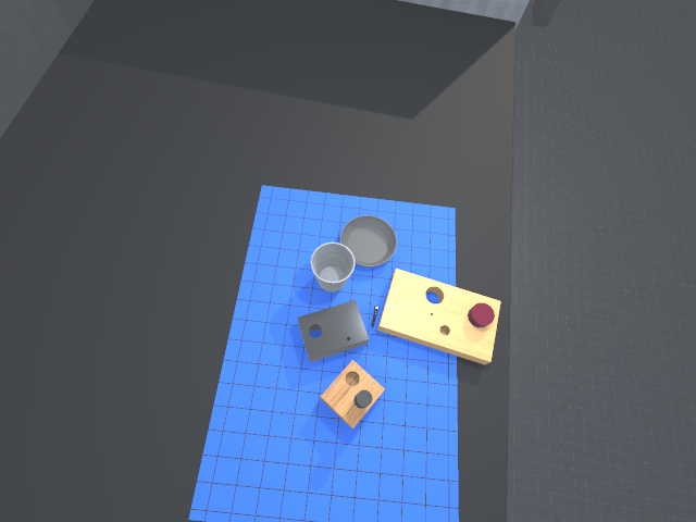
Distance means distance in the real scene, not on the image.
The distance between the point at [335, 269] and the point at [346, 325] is 13.5 centimetres.
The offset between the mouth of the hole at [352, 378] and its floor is 1.9 centimetres.
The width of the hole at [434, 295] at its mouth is 3.7 centimetres.
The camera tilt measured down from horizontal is 66 degrees.
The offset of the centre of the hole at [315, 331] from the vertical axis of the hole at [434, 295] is 24.6 centimetres.
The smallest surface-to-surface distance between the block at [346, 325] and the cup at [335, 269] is 3.4 centimetres.
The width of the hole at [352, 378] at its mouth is 2.6 centimetres.
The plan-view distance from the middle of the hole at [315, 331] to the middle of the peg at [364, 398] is 14.8 centimetres.
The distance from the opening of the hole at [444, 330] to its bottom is 2.8 centimetres.
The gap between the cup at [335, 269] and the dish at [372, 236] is 1.7 centimetres.
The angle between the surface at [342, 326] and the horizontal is 0 degrees.
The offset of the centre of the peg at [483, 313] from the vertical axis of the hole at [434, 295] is 9.4 centimetres.
